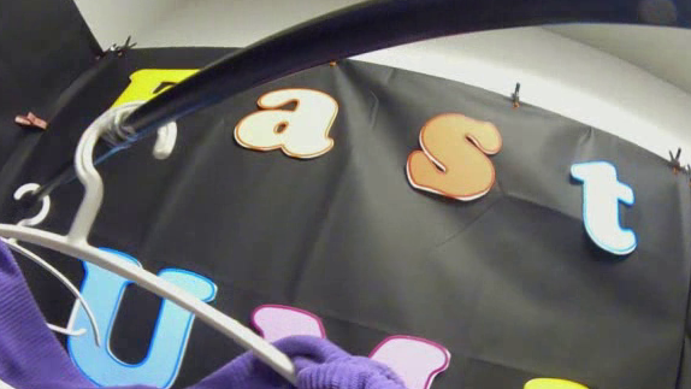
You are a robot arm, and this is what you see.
**Please estimate how far the point at (155, 101) lies from the point at (148, 182). Use cm.**
70.6 cm.

**Camera distance of the point at (127, 257), in cm?**
67.8 cm.

**Check: the point at (183, 360) nearer than 40 cm to camera? Write 1 for yes and 0 for no.**
0

